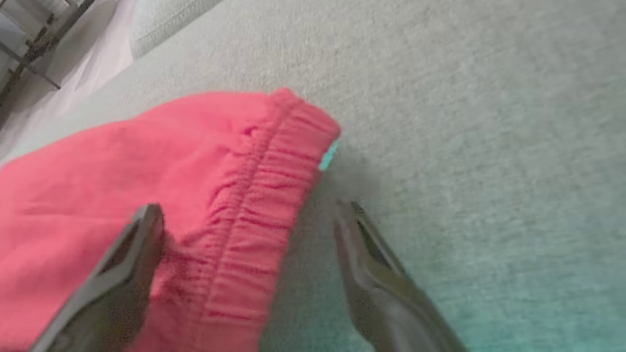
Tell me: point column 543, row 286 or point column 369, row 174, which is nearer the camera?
Point column 543, row 286.

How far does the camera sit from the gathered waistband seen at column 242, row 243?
About 4.1 inches.

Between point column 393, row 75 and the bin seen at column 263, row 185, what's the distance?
Not visible.

